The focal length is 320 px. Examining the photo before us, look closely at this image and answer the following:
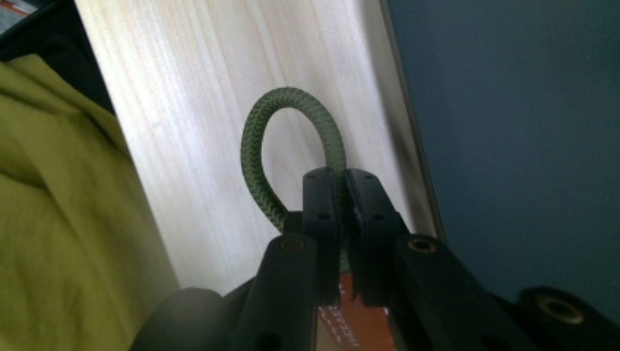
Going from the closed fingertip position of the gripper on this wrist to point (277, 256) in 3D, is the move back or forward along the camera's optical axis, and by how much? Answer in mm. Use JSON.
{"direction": "back", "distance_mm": 45}

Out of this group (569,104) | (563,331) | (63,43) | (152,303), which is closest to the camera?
(563,331)

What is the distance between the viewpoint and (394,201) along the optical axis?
0.14 meters

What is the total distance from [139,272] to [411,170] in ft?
0.62

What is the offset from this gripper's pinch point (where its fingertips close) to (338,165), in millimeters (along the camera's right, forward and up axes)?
(1, -2, 10)

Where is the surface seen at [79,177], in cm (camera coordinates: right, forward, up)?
(-14.9, 20.5, -0.2)

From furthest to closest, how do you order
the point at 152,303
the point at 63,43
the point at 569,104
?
the point at 63,43, the point at 152,303, the point at 569,104

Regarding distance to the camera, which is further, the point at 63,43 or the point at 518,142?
the point at 63,43

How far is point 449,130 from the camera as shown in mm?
132

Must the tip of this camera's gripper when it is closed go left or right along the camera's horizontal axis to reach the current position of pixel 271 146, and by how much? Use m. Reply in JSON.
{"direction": "left", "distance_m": 0.027}

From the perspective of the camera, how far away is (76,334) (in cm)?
21.2

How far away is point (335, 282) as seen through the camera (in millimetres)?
79

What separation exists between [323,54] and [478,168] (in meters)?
0.08

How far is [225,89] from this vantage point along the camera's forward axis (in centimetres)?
14.6

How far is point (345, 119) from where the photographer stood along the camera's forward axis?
14.0 cm

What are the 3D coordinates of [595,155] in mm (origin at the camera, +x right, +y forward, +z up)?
(113, 125, 8)

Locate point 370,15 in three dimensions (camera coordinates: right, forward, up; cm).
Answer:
(2.5, 13.1, 6.6)

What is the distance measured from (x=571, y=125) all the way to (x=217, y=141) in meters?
0.15

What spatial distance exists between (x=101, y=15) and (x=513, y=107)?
0.619ft

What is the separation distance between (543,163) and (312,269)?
118 millimetres

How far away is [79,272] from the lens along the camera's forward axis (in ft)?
0.68

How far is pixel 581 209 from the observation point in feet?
0.42

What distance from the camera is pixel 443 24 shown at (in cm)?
12.6

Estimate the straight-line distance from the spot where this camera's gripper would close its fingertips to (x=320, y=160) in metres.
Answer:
0.04

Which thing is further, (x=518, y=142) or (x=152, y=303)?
(x=152, y=303)

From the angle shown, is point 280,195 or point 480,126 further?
point 280,195

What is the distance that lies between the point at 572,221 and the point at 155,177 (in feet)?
0.62
